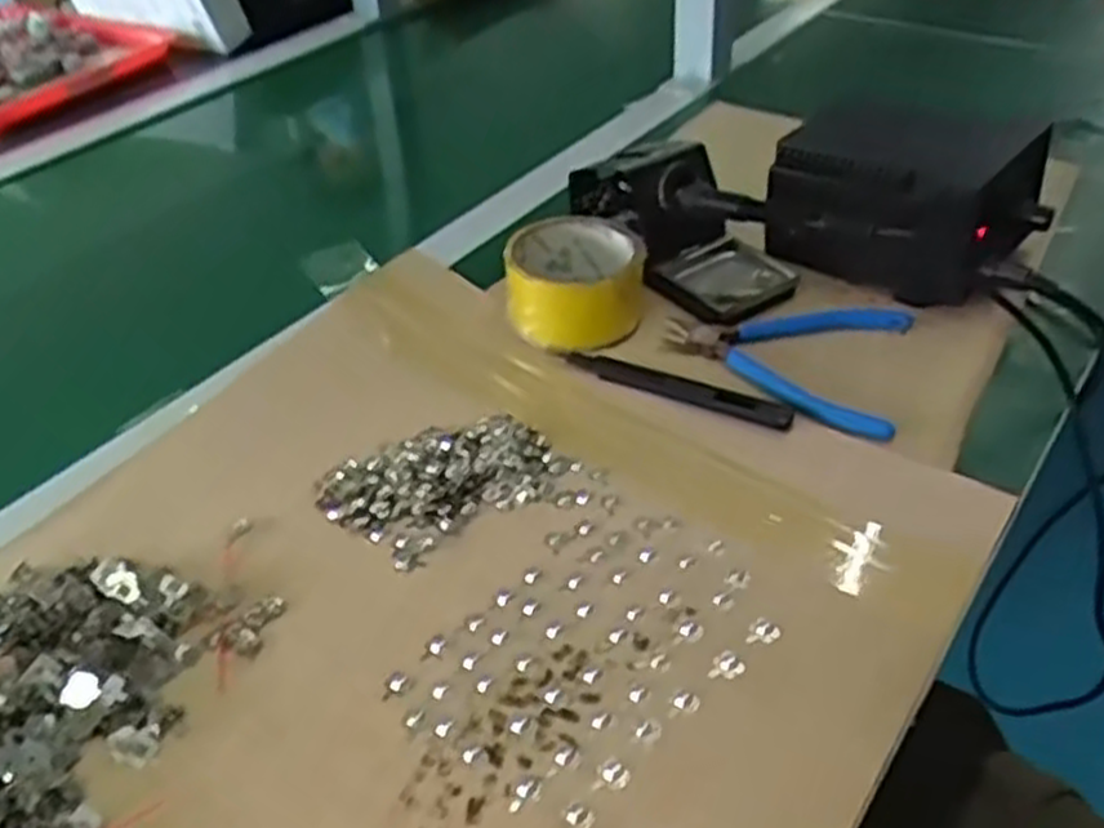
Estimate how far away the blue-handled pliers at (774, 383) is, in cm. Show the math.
Edges: (666, 324), (895, 433)
Physical span across the view ≈ 15.0 cm
Span in the image = √((895 − 666)² + (433 − 324)²) = 254 px
Focal length ≈ 960 px
Depth = focal length × physical span / span in the image = 960 × 15.0 / 254 = 56.7 cm
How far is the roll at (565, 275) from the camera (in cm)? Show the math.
Edges: (505, 283), (643, 283)
Physical span across the view ≈ 8.7 cm
Span in the image = 643 − 505 = 138 px
Depth = focal length × physical span / span in the image = 960 × 8.7 / 138 = 60.5 cm
